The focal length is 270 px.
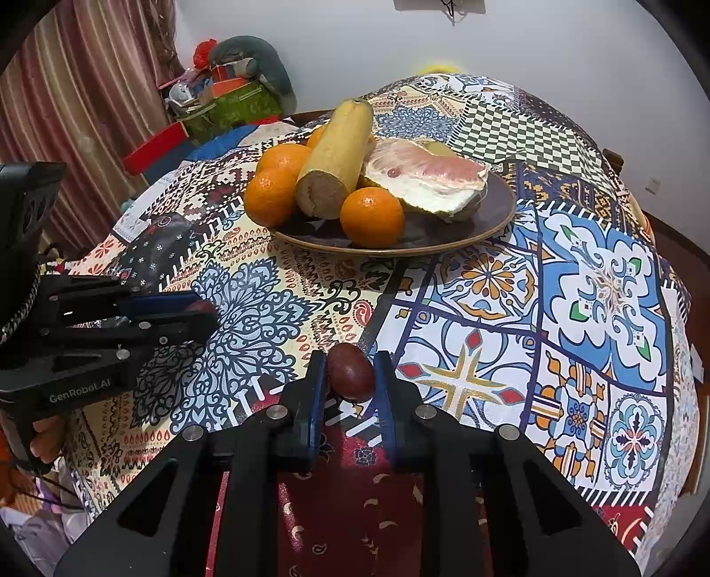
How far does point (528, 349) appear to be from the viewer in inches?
4.36

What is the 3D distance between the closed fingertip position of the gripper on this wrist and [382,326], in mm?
27

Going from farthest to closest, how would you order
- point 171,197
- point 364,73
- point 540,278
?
point 364,73 > point 171,197 > point 540,278

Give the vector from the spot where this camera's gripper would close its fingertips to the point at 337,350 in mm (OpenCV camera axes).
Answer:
(-5, -12, -11)

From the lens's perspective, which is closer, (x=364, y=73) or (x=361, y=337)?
(x=361, y=337)

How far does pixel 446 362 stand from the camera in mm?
117

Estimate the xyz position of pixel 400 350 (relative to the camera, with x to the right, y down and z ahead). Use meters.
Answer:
(0.025, 0.026, 0.126)

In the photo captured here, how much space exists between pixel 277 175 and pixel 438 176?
0.303 ft

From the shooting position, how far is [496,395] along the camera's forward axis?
0.335 ft

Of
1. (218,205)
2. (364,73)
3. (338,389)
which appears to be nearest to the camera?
(338,389)

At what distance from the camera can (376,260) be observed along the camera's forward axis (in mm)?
165

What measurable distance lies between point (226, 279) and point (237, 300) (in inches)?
0.93

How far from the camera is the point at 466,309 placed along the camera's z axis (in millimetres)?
132

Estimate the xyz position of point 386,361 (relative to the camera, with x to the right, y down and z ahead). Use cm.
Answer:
(1.6, 2.7, 10.7)

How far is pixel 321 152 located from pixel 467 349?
0.433 ft

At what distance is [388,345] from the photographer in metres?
0.129

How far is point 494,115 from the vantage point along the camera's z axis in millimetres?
338

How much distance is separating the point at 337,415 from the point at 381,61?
1509mm

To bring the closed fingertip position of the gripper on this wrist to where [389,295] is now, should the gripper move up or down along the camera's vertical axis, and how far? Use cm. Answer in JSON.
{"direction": "up", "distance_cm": 3.6}

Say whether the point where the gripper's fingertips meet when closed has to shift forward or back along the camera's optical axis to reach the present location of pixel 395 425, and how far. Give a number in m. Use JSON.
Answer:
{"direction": "back", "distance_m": 0.057}

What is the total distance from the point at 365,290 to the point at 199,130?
5.644 ft

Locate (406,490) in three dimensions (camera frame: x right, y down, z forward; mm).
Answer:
(23, 76, 85)

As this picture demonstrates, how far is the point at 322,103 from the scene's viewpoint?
1342 millimetres

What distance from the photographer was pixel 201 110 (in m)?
1.139

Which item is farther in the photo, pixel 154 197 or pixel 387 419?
pixel 154 197

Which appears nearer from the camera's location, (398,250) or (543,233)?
(398,250)

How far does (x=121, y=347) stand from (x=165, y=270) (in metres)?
0.130
